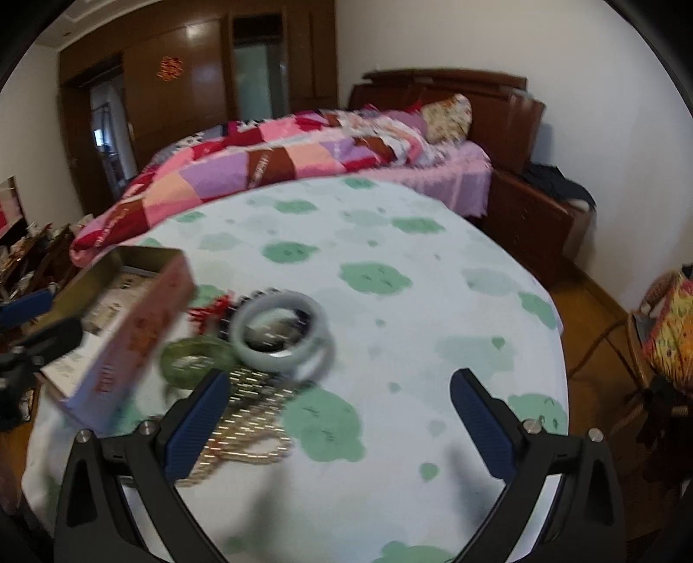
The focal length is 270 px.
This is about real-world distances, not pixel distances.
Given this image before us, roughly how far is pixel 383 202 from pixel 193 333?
317 millimetres

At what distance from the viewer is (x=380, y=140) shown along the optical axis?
108.2 centimetres

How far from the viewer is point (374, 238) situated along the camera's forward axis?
0.31m

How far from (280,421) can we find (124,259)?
12.22 inches

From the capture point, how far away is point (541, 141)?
1007mm

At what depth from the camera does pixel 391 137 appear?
3.566 ft

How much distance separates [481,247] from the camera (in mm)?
287

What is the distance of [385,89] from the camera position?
5.934ft

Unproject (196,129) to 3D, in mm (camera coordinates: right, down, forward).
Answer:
(-1661, -1949, 2339)

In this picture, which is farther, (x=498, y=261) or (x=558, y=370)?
(x=498, y=261)

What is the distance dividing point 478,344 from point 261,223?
0.31 meters

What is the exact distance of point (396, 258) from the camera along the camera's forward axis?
0.28m

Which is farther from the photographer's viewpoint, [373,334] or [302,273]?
[302,273]

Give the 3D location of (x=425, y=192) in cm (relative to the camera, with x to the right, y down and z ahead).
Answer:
(38.1, -45.1, 105.1)

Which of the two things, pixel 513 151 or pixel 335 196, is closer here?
pixel 335 196

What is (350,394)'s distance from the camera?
6.76 inches

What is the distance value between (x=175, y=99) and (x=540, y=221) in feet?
11.58

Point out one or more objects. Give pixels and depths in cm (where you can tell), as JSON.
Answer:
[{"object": "green bangle", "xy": [197, 360]}, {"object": "open tin box", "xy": [126, 316], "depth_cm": 16.6}, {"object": "pale jade bangle", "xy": [277, 334]}, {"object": "colourful cushion", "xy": [669, 329]}]
